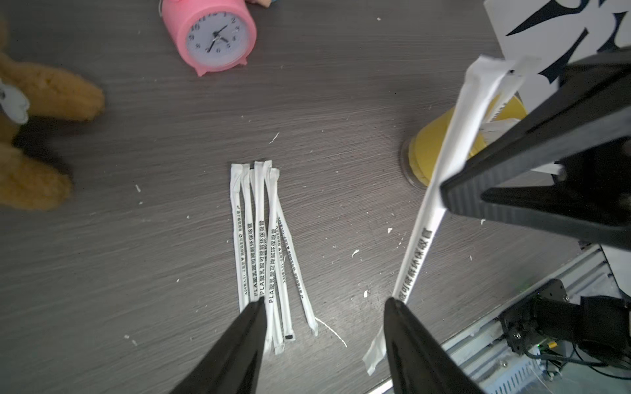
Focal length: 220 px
Would moving the gripper 10 inches in its pointing direction leave it still before the laid straws at 258,239? (yes/no)
no
Q: lateral offset of the laid straws at 258,239 from the end effector's fingertips. [inches] A rough figure will do.
Laterally, the laid straws at 258,239 lies away from the gripper tips by 3 inches to the left.
